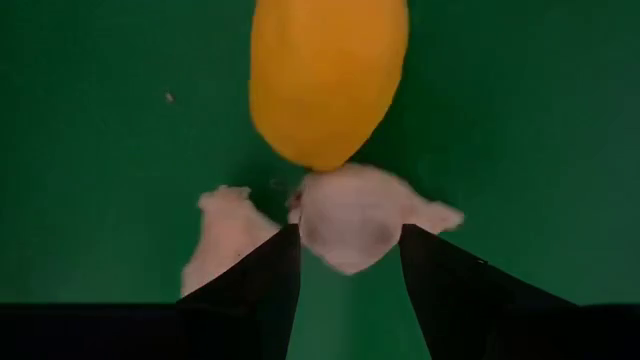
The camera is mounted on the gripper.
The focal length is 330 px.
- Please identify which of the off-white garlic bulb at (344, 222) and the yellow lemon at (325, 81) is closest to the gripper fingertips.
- the off-white garlic bulb
